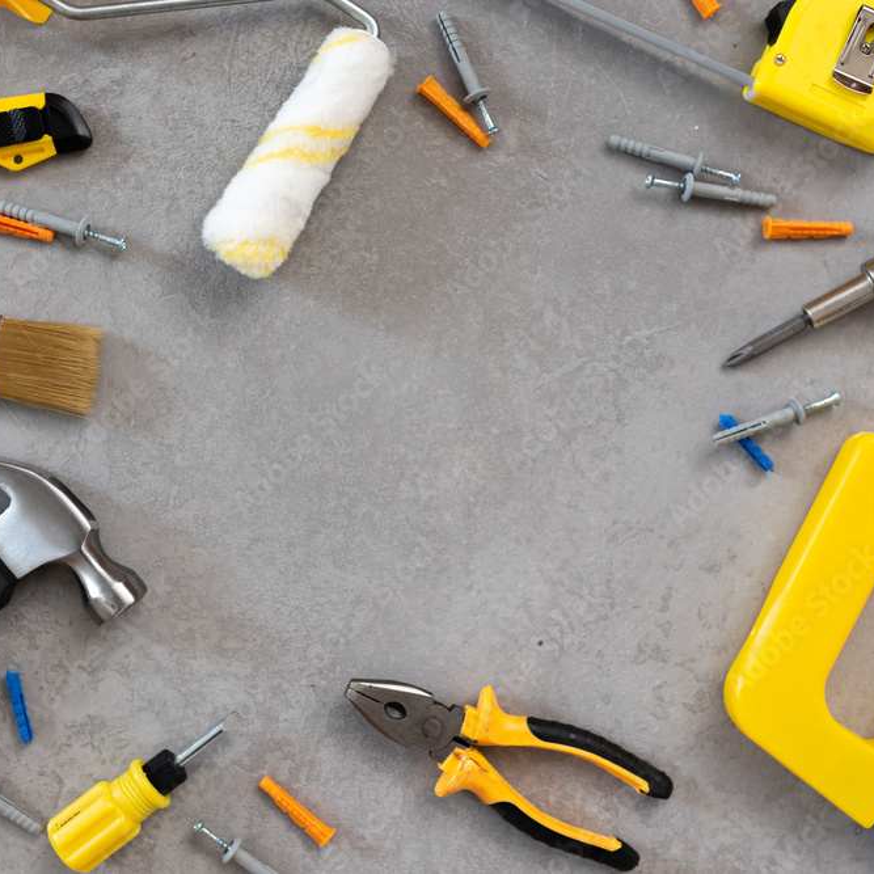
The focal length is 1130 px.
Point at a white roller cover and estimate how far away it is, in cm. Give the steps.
Pixel: (298, 153)
Endpoints: (229, 264), (371, 36)
Apparent span = √((371 - 229)² + (264 - 36)²) = 269 px
Real span ≈ 11.4 cm
Distance = focal length × real span / apparent span = 1130 × 11.4 / 269 = 47.9 cm
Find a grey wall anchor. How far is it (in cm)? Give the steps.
Pixel: (467, 71)
Endpoints: (440, 13), (493, 135)
Apparent span = √((493 - 440)² + (135 - 13)²) = 133 px
Real span ≈ 5.8 cm
Distance = focal length × real span / apparent span = 1130 × 5.8 / 133 = 49.3 cm
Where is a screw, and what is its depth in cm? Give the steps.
Pixel: (671, 159)
Endpoints: (608, 139), (739, 180)
Apparent span = √((739 - 608)² + (180 - 139)²) = 137 px
Real span ≈ 6.1 cm
Distance = focal length × real span / apparent span = 1130 × 6.1 / 137 = 50.3 cm
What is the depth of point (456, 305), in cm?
50.6
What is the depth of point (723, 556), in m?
0.51
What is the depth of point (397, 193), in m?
0.51
